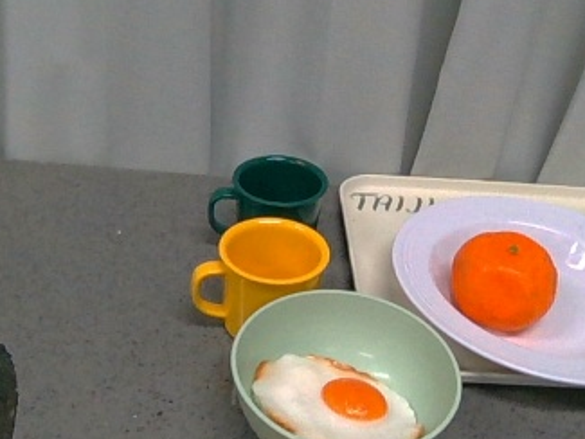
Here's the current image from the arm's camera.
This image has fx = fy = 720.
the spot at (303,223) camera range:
563 millimetres
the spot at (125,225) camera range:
635 millimetres
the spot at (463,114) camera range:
678 millimetres
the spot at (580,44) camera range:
659 millimetres
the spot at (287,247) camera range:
522 millimetres
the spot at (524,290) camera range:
513 millimetres
